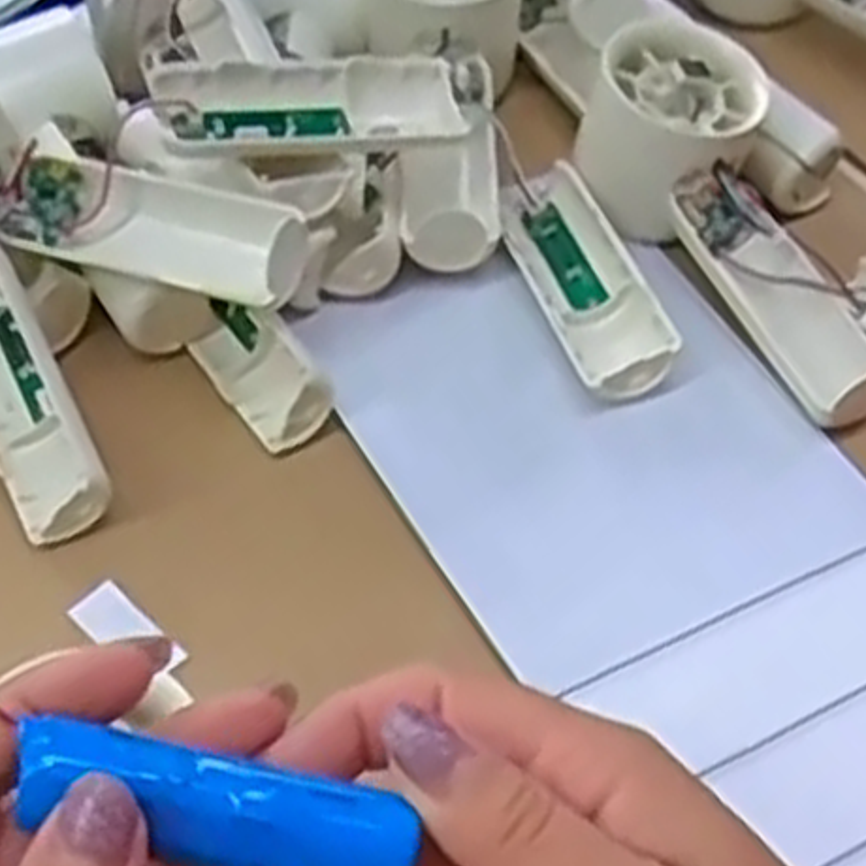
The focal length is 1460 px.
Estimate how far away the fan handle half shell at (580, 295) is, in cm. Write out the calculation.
Endpoints: (522, 179), (646, 394)
True size ≈ 8.2 cm
Apparent size = √((646 - 522)² + (394 - 179)²) = 248 px
Distance from the camera = focal length · true size / apparent size = 1460 · 8.2 / 248 = 48.3 cm
